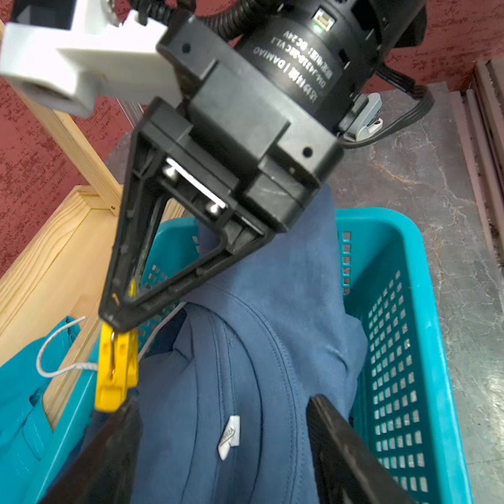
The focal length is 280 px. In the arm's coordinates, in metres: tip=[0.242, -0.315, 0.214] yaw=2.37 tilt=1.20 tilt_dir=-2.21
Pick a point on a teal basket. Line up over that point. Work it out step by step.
Teal basket: pixel (402, 413)
Where the gripper would land: (270, 445)
Error right in the picture: about 0.077 m
Error up in the picture: about 0.021 m
Picture right, in the arm's axes = (cos(yaw), sin(yaw)) = (cos(2.37), sin(2.37)) = (-0.717, 0.697)
Picture up, in the arm's axes = (-sin(yaw), cos(yaw)) = (-0.697, -0.717)
Move = error right * picture right + error up * picture up = 0.077 * (-0.717, 0.697) + 0.021 * (-0.697, -0.717) = (-0.070, 0.039) m
Goal = tip + move = (0.242, -0.315) + (-0.070, 0.039) = (0.172, -0.276) m
Length of the move = sqrt((-0.070)^2 + 0.039^2) = 0.080 m
Lined up before moving (within 0.02 m)? 0.080 >= 0.02, so no
